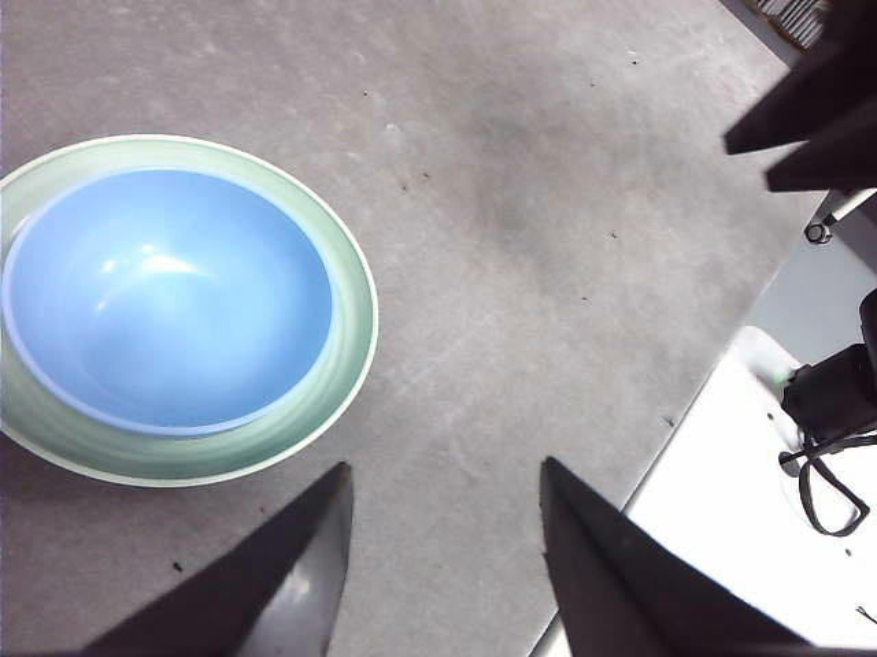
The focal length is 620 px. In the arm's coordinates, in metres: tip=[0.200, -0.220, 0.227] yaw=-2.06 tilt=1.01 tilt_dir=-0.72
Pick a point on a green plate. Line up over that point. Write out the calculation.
Green plate: pixel (41, 423)
Spot straight below the gripper: (293, 643)
Offset right in the picture ≈ -0.122 m
Offset up in the picture ≈ 0.074 m
Picture right, in the arm's axes = (cos(yaw), sin(yaw)) = (cos(-2.06), sin(-2.06)) = (-0.470, -0.883)
Picture up, in the arm's axes = (-sin(yaw), cos(yaw)) = (0.883, -0.470)
Move = offset right × picture right + offset up × picture up = -0.122 × (-0.470, -0.883) + 0.074 × (0.883, -0.470) = (0.123, 0.073) m
New position = tip + move = (0.200, -0.220) + (0.123, 0.073) = (0.323, -0.147) m
Length of the move = √(0.123² + 0.073²) = 0.143 m
Lined up before the move (within 0.02 m)? 0.143 ≥ 0.02, so no
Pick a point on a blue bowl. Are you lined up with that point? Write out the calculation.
Blue bowl: pixel (169, 294)
Spot straight below the gripper: (293, 643)
Offset right in the picture ≈ -0.092 m
Offset up in the picture ≈ 0.160 m
Picture right, in the arm's axes = (cos(yaw), sin(yaw)) = (cos(-2.06), sin(-2.06)) = (-0.470, -0.883)
Picture up, in the arm's axes = (-sin(yaw), cos(yaw)) = (0.883, -0.470)
Move = offset right × picture right + offset up × picture up = -0.092 × (-0.470, -0.883) + 0.160 × (0.883, -0.470) = (0.185, 0.006) m
New position = tip + move = (0.200, -0.220) + (0.185, 0.006) = (0.385, -0.214) m
Length of the move = √(0.185² + 0.006²) = 0.185 m
Lined up (within 0.02 m)? 0.185 ≥ 0.02, so no
